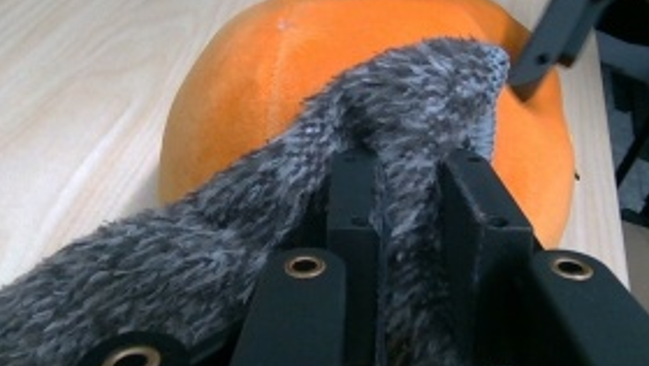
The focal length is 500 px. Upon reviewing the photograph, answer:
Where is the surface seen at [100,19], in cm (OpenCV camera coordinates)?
(-10.7, -7.9, 24.6)

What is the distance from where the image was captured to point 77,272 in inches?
3.73

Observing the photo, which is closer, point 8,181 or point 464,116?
point 464,116

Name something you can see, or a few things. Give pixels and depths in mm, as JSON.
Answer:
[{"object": "grey cloth", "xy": [219, 258], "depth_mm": 89}]

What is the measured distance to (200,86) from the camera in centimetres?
12.5

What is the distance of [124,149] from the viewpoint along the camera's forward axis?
0.207 metres

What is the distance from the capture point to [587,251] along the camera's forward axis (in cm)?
21.6

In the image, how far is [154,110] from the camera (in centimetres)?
22.1

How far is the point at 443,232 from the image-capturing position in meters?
0.089

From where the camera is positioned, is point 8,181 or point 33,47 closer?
point 8,181

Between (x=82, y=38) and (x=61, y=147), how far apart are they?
64mm

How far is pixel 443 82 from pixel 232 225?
4.9 centimetres

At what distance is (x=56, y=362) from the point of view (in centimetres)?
8.9

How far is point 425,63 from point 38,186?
0.518ft

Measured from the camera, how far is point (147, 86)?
0.745 ft

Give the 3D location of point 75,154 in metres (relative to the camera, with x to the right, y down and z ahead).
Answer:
(-0.096, -0.012, 0.202)

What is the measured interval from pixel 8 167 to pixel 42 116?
26 mm

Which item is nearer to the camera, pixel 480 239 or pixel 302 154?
pixel 480 239
